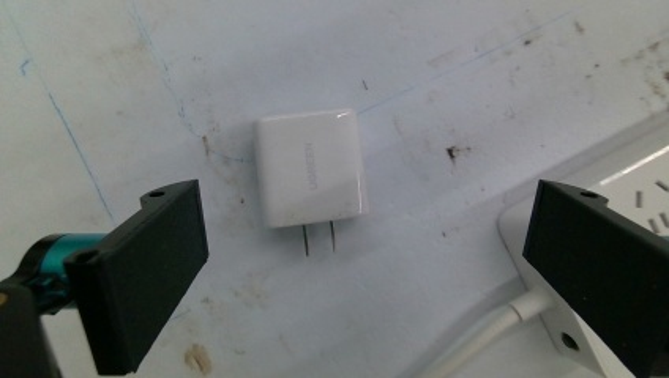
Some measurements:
(1) How wide must the gripper open to fit around the white charger at pixel (308, 142)?
Solution: ~4.6 centimeters
(2) What's the camera's distance to the white charger at pixel (308, 142)?
Solution: ~14.9 centimeters
(3) How far is the power strip at pixel (625, 177) from where the picture was taken?
Solution: ~15.7 centimeters
